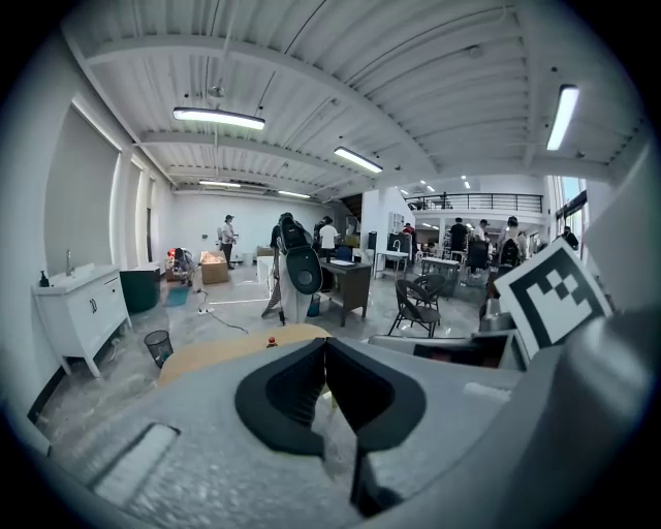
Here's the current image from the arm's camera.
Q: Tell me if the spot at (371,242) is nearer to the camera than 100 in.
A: no
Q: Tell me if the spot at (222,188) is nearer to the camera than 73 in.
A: no
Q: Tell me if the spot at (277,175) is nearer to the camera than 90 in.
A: no
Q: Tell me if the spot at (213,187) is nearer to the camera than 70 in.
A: no
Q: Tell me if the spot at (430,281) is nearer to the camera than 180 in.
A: yes
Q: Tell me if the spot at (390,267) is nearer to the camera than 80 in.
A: no
